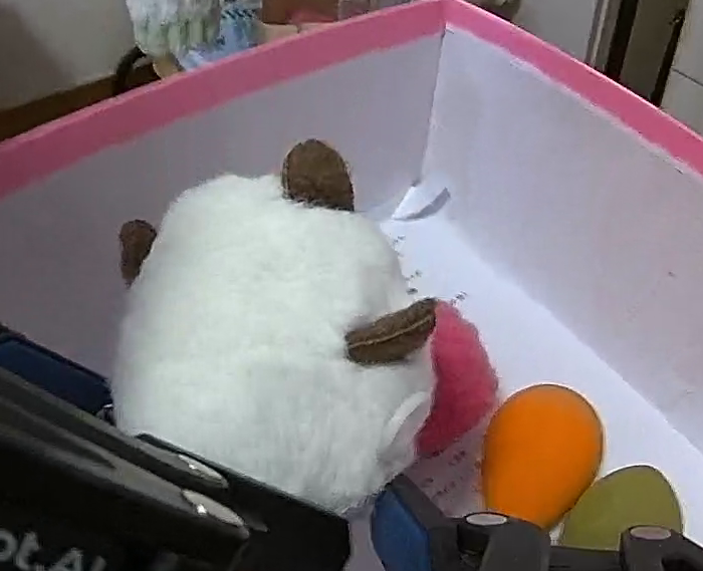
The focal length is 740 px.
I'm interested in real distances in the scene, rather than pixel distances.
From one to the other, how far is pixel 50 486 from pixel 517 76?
241 millimetres

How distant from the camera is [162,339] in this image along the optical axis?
0.421ft

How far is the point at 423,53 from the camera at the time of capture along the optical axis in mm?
282

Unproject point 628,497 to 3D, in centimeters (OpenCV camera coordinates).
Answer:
(8.3, 6.1, 20.5)

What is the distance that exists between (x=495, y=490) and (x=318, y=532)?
0.400 ft

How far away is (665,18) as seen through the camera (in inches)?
41.85

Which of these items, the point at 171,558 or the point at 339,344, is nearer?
the point at 171,558

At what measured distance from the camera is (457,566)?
0.104 m

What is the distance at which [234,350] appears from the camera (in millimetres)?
129

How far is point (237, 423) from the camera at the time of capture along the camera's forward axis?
0.127m

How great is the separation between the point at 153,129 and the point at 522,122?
0.136 meters

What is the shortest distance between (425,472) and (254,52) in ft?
0.488

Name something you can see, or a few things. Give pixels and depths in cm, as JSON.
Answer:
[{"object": "box", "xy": [638, 110], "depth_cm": 23.1}, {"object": "plush", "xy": [256, 352], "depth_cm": 12.9}, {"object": "pink soft toy", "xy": [459, 380], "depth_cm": 23.3}]

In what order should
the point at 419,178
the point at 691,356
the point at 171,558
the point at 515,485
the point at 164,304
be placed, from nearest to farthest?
the point at 171,558 < the point at 164,304 < the point at 515,485 < the point at 691,356 < the point at 419,178

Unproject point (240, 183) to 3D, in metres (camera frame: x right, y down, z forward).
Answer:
(-0.021, -0.019, 0.139)

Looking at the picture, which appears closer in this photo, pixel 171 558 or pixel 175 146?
pixel 171 558

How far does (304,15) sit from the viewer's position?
41.92 inches

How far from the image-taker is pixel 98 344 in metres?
0.254
